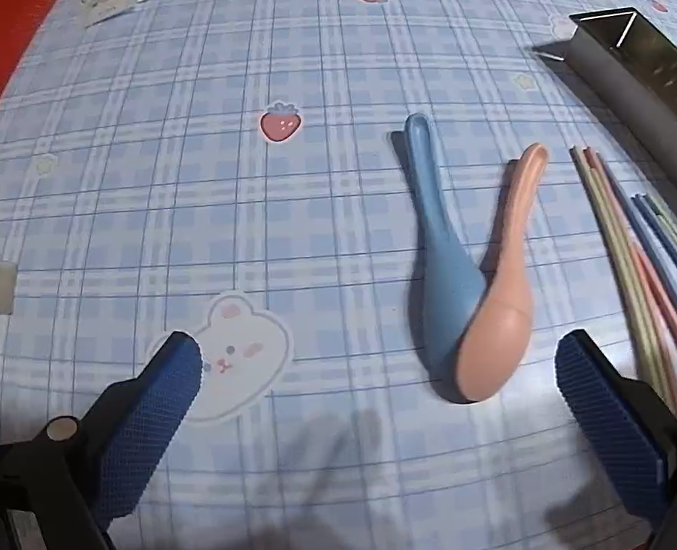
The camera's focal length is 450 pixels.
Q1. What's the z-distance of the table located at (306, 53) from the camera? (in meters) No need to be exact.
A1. 0.28

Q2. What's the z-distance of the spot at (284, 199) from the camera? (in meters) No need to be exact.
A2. 0.23

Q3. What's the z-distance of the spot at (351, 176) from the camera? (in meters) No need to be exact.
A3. 0.24

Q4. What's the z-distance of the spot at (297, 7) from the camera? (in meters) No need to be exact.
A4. 0.30

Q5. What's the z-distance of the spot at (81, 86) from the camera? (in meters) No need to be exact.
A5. 0.27

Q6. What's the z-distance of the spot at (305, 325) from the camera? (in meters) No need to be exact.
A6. 0.21

